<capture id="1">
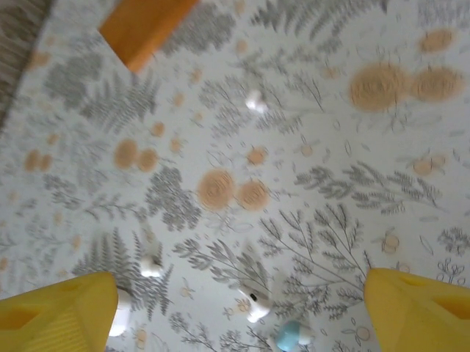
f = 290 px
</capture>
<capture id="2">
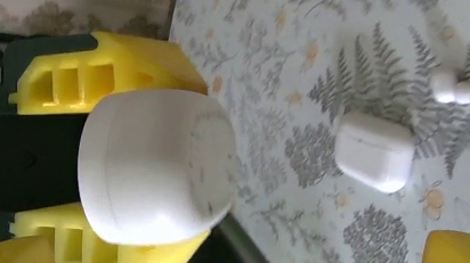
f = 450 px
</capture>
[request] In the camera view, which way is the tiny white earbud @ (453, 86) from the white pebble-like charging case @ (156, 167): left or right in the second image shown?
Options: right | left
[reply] right
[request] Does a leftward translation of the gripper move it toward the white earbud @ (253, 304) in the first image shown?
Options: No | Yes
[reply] No
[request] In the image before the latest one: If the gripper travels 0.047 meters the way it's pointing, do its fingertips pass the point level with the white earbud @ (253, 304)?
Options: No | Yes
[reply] No
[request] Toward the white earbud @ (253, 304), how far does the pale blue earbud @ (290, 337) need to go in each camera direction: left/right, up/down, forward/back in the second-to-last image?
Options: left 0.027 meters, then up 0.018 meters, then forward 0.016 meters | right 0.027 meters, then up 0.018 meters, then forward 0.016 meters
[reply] left 0.027 meters, then up 0.018 meters, then forward 0.016 meters
